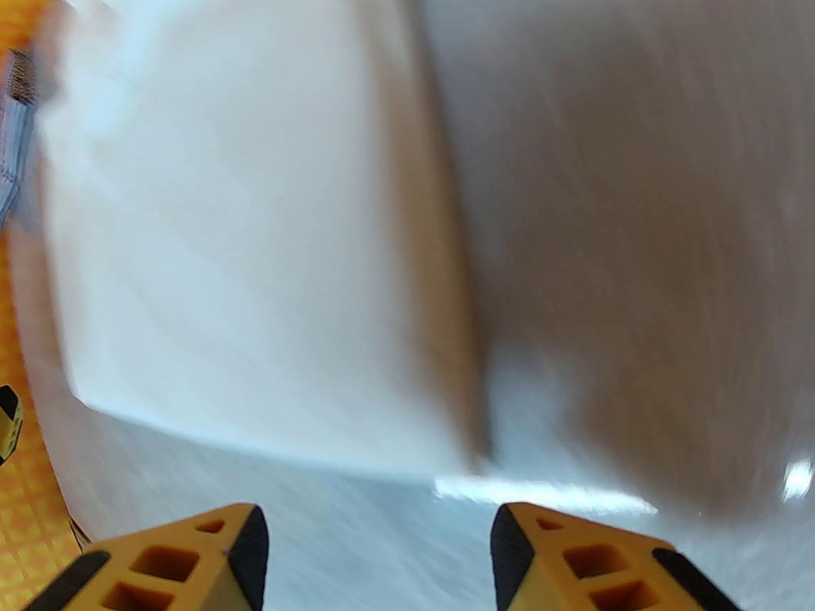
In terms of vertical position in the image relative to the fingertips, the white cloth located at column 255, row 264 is further up.
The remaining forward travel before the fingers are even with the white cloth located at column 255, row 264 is 87 millimeters.
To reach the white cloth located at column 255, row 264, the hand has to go left.
